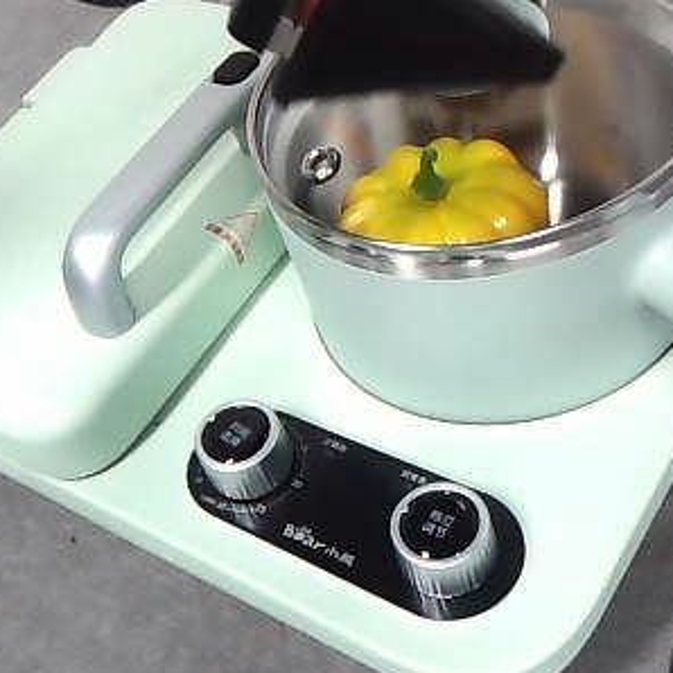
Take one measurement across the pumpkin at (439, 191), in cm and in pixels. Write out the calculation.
True size: about 7.2 cm
Edge pixels: (346, 191), (543, 191)
Apparent size = 543 - 346 = 197 px
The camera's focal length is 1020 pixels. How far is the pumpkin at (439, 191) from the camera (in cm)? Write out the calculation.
Distance = focal length * true size / apparent size = 1020 * 7.2 / 197 = 37.3 cm
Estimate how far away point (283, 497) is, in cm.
37.1
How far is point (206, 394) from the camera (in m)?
0.411
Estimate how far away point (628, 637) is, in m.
0.368
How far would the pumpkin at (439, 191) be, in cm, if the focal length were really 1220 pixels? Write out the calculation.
Distance = focal length * true size / apparent size = 1220 * 7.2 / 197 = 44.6 cm
